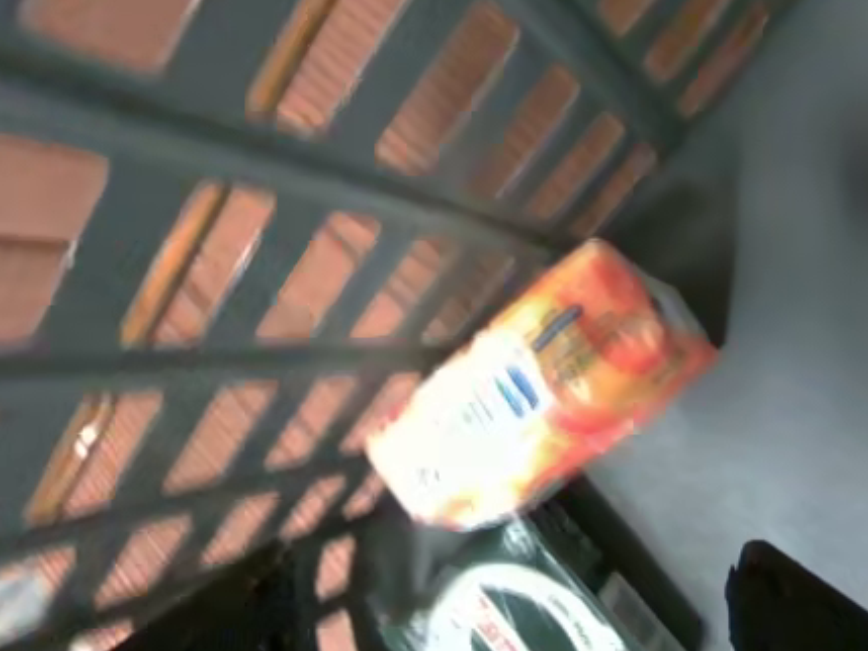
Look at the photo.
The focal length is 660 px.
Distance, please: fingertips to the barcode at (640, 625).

8.7 cm

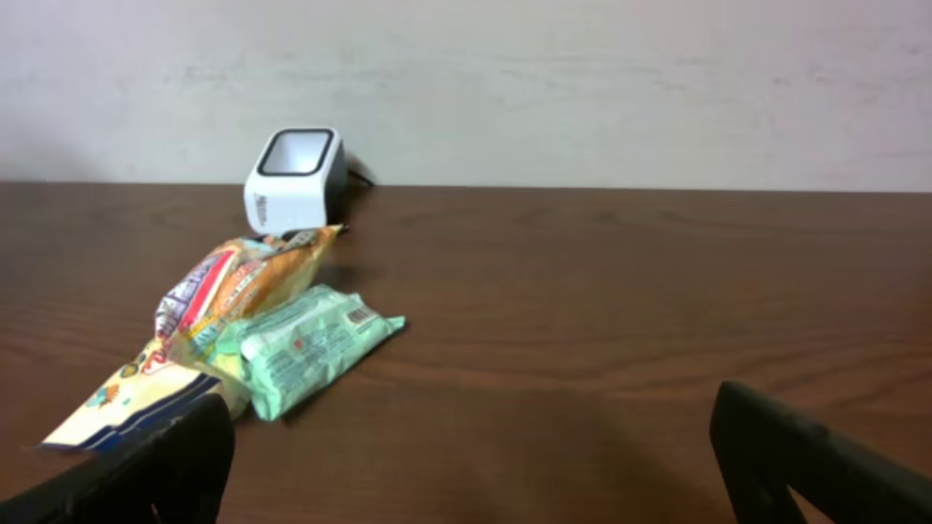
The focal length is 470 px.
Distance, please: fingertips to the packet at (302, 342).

24.3 cm

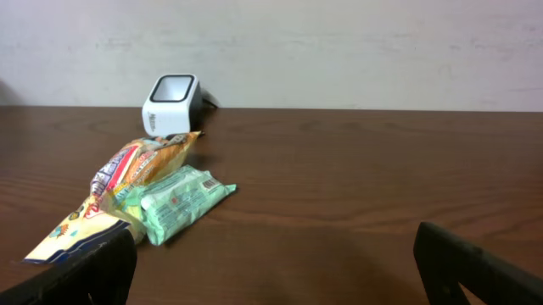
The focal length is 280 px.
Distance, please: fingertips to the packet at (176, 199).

24.2 cm

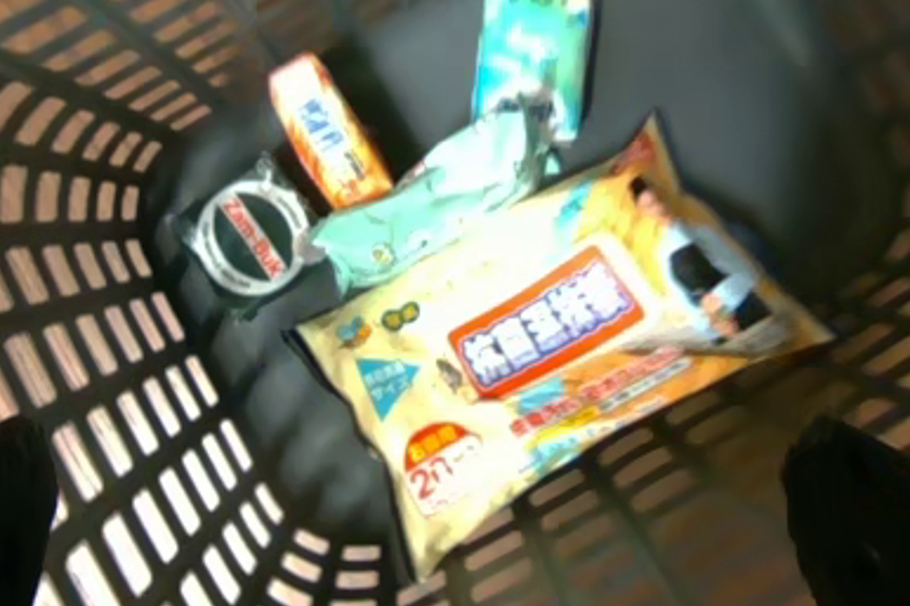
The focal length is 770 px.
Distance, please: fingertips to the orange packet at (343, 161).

25.8 cm

